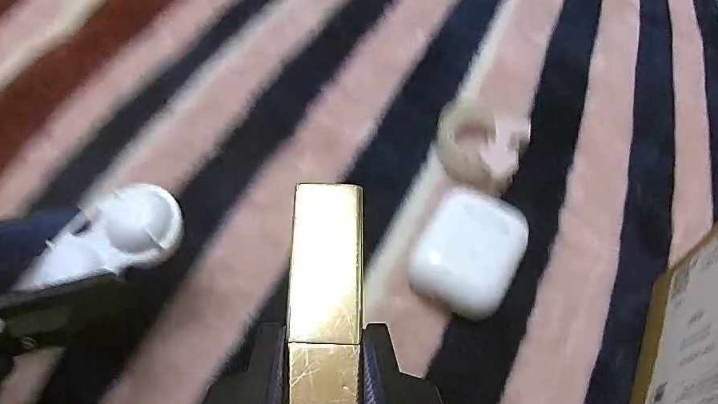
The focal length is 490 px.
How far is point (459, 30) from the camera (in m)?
0.292
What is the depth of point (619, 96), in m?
0.259
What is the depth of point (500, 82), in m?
0.264
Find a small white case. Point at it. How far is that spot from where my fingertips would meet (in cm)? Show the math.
Where the fingertips would meet: at (318, 350), depth ≈ 12.9 cm
Small white case: at (467, 254), depth ≈ 19.4 cm
Ahead = object depth - fingertip depth = 19.4 - 12.9 = 6.5 cm
Right of the fingertips ≈ 6.1 cm
Down from the fingertips ≈ -2.0 cm
Distance = sqrt(ahead^2 + right^2 + down^2) = sqrt(6.5^2 + 6.1^2 + (-2.0)^2) = 9.1 cm
